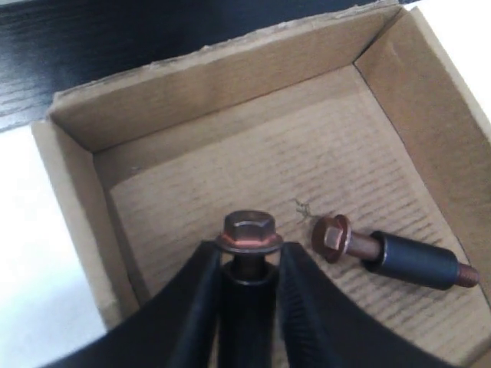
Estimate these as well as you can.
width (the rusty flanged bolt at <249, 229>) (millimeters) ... 16
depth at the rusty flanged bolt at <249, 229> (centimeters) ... 11
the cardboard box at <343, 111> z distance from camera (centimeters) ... 19
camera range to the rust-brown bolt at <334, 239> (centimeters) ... 15
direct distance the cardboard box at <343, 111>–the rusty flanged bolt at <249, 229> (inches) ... 4
